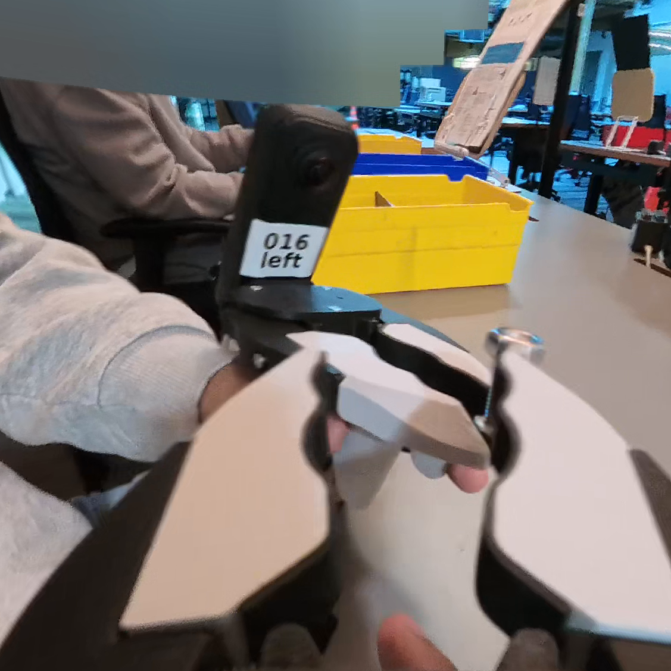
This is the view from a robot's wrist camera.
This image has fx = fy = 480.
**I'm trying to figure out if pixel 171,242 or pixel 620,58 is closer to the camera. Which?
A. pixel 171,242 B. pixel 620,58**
A

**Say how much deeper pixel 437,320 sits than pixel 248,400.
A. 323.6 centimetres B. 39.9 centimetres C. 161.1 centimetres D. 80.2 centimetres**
B

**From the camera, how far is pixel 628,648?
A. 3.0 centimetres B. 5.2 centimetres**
B

